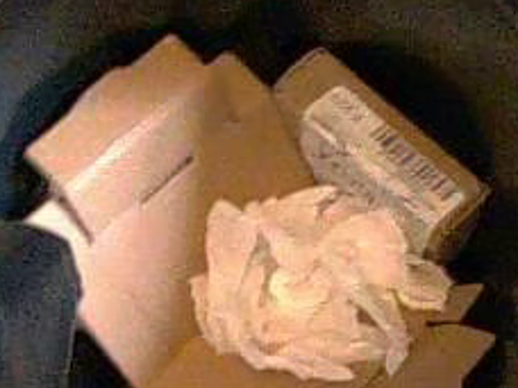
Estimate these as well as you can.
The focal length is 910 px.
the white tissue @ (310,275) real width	121mm
